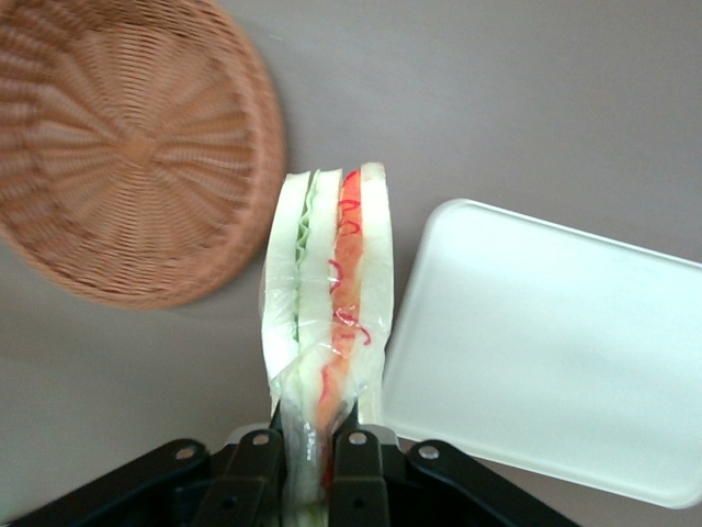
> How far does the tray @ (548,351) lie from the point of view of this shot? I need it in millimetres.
443 millimetres
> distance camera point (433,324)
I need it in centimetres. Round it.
44 centimetres
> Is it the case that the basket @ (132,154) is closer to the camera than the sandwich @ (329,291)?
nope
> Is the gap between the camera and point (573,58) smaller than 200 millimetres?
nope
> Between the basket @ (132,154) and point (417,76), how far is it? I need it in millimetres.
281 millimetres
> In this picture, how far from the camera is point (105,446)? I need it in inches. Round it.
20 inches
